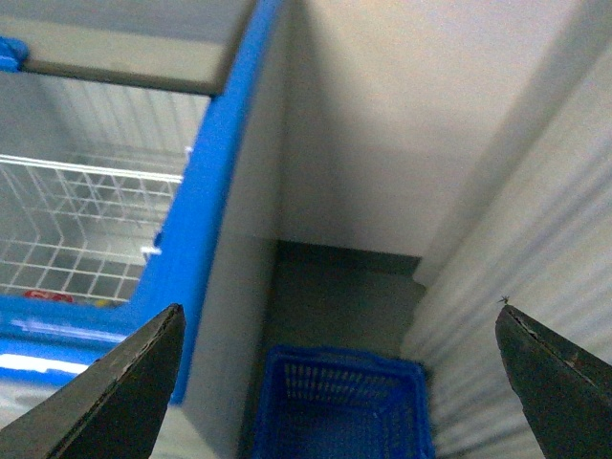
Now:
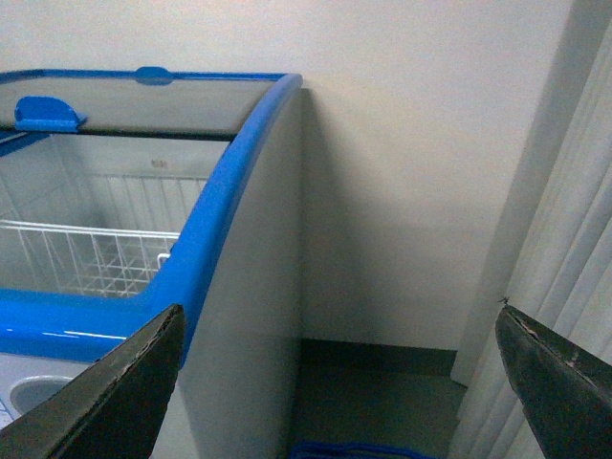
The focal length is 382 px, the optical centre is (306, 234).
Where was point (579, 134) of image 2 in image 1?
[591, 92]
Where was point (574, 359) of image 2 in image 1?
on the gripper
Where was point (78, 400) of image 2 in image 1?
on the gripper
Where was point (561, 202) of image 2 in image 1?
[552, 160]
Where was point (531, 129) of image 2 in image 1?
[540, 60]
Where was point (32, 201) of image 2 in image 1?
out of view
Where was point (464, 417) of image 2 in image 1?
[420, 319]
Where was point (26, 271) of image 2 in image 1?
out of view
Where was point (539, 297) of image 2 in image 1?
[508, 243]
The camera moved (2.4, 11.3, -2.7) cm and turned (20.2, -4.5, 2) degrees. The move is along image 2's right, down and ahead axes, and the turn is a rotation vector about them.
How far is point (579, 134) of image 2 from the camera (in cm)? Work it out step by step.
In image 1: (591, 92)
Lens distortion: small
Corrected for the turn = (591, 92) rotated by (-20.2, 4.5, -2) degrees = (615, 219)
Shift in y = 219 - 134 = 85 px
Pixels from centre = 219 - 234 = -15 px
Depth = (focal length * move down - pixels from centre * move ahead) / shift = (382 * 11.3 - (-15) * (-2.7)) / 85 = (4316.6 - 40.5) / 85 = 4276.1 / 85 = 50.3 cm
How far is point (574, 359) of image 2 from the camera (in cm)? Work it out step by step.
In image 1: it moves with the camera, so can't triangulate
Depth by eye: about 7.6 cm
